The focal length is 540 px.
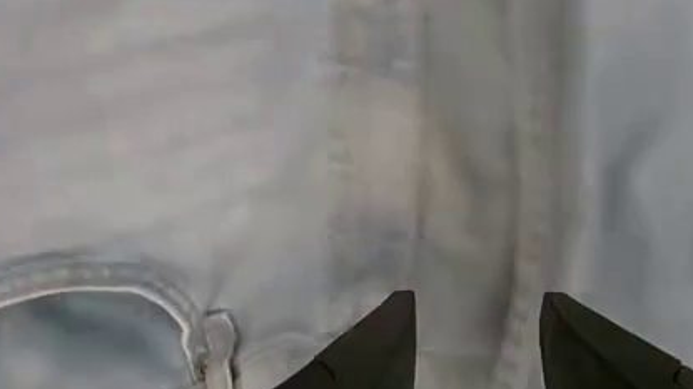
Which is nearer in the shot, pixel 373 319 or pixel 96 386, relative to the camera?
pixel 373 319

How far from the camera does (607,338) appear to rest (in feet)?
0.25

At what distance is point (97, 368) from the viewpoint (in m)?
0.22

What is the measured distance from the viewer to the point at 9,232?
212 millimetres

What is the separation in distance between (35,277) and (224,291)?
0.07 metres

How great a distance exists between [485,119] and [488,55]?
0.073 ft

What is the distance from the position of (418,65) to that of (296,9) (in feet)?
0.16

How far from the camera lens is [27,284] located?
0.698 feet

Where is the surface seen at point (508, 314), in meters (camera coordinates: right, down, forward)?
(0.062, 0.046, 0.197)

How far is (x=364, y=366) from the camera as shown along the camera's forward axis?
7.2cm

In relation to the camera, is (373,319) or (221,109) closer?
(373,319)

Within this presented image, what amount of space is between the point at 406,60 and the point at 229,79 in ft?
0.21

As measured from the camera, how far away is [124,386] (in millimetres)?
216

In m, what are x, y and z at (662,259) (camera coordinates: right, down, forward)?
(0.117, 0.024, 0.187)

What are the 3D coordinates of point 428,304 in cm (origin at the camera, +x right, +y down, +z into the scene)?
(3.2, 4.2, 20.4)

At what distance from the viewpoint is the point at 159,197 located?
212 mm

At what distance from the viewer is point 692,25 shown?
0.17 m

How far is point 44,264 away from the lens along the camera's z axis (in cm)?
21.3

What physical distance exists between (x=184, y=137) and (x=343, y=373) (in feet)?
0.51
